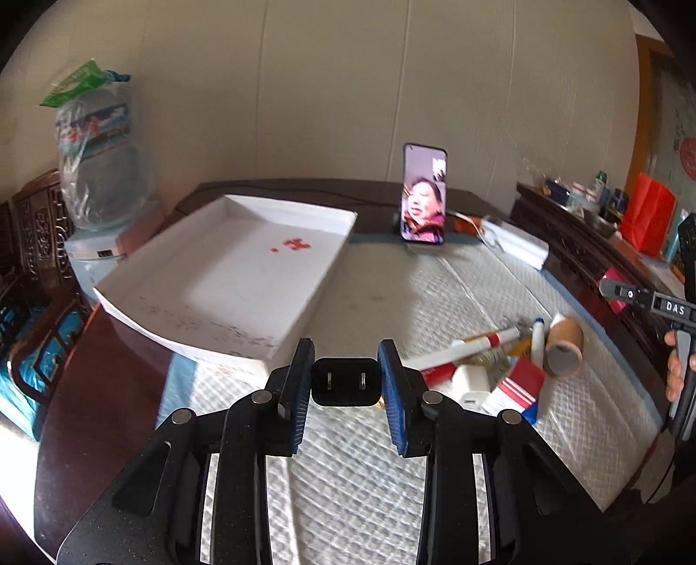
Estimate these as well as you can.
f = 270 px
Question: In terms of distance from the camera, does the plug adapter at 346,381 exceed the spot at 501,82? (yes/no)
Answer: No

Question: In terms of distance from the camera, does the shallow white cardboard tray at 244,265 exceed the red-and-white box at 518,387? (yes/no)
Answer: Yes

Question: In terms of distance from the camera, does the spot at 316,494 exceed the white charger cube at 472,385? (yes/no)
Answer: No

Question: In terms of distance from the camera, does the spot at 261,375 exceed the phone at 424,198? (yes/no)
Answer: No

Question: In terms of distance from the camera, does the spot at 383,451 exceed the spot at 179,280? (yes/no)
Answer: No

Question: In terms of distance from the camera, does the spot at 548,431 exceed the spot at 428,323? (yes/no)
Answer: No

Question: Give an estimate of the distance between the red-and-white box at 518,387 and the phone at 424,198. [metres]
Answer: 0.311 m

